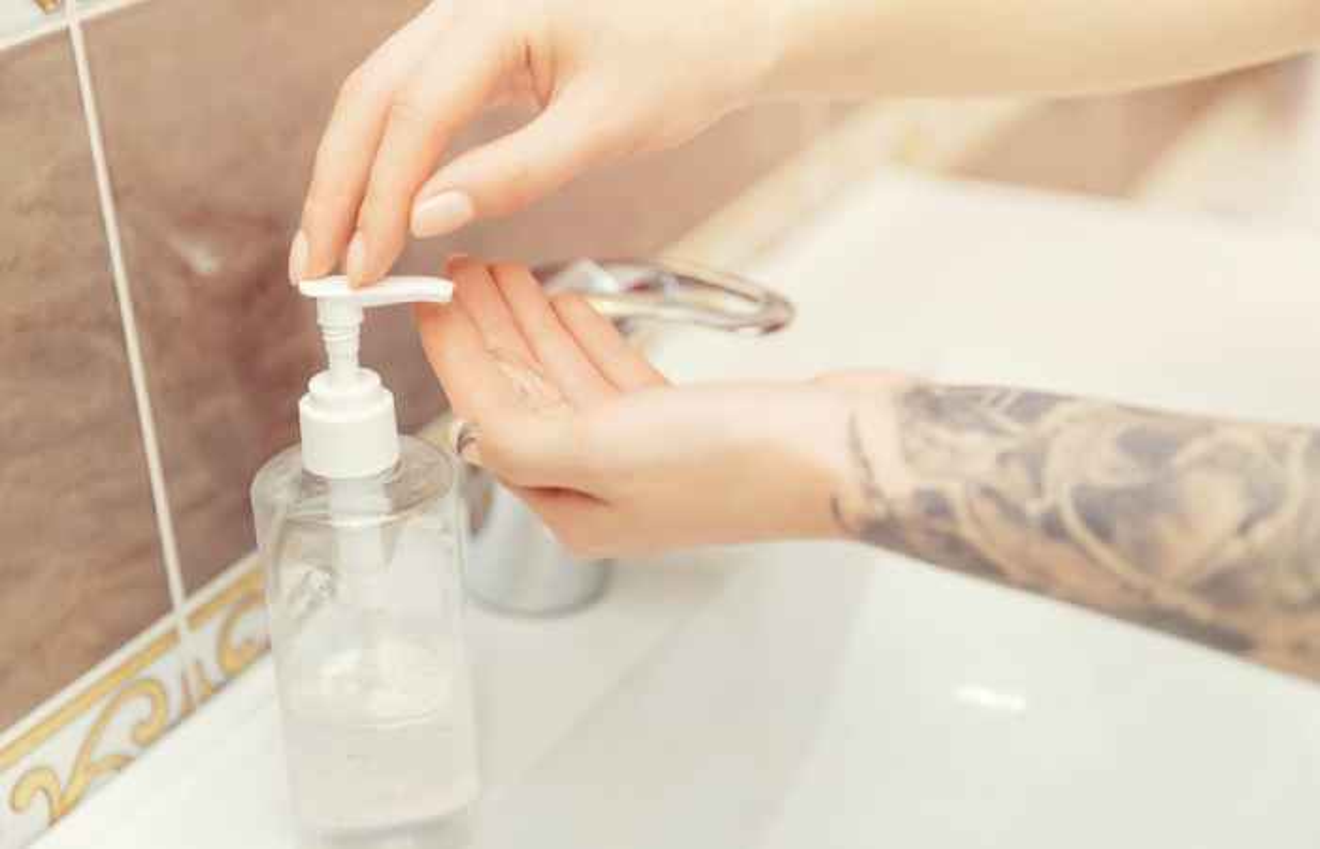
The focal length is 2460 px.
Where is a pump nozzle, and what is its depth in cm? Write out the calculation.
Position in the image: (351, 387)
Opposite edges: (334, 478), (376, 283)
Size in pixels = √((376 − 334)² + (478 − 283)²) = 199 px
Real size ≈ 5.9 cm
Distance from the camera = focal length × real size / size in pixels = 2460 × 5.9 / 199 = 72.9 cm
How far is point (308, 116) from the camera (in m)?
0.833
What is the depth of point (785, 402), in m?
0.736
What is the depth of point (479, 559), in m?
0.922
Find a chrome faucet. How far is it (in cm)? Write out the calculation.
Position in the image: (632, 302)
Opposite edges: (489, 604), (689, 268)
Size in pixels = √((689 − 489)² + (604 − 268)²) = 391 px
Real size ≈ 14.3 cm
Distance from the camera = focal length × real size / size in pixels = 2460 × 14.3 / 391 = 90.0 cm
